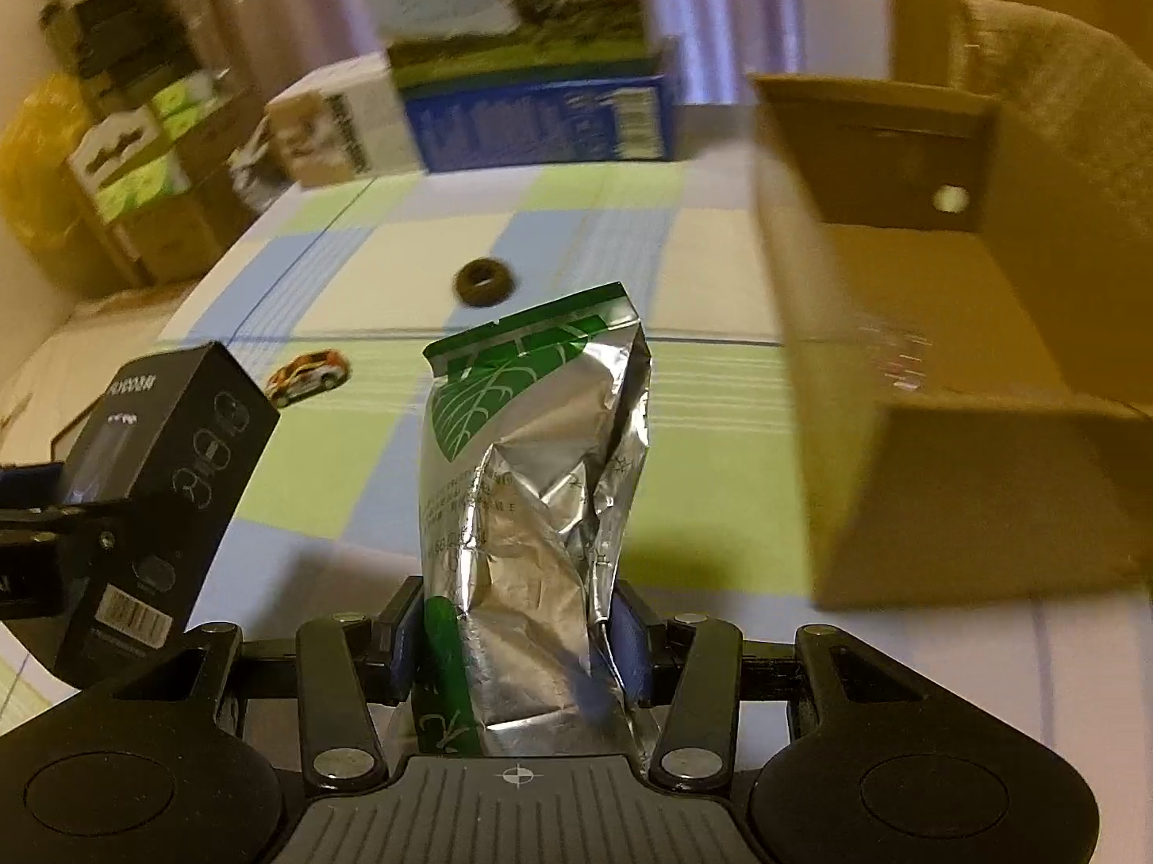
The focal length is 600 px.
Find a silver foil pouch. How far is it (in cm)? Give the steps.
Location: (533, 439)
Opposite edges: (420, 514), (624, 522)
Apparent span = sqrt((624 - 420)**2 + (522 - 514)**2) = 204 px
True span ~ 4.6 cm
Depth = focal length * true span / apparent span = 600 * 4.6 / 204 = 13.5 cm
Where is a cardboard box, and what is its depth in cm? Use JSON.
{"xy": [961, 286], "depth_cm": 33.8}
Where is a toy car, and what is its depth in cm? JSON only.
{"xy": [317, 371], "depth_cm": 40.2}
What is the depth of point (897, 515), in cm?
17.0
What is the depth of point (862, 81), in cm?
31.1
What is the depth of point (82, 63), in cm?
111.6
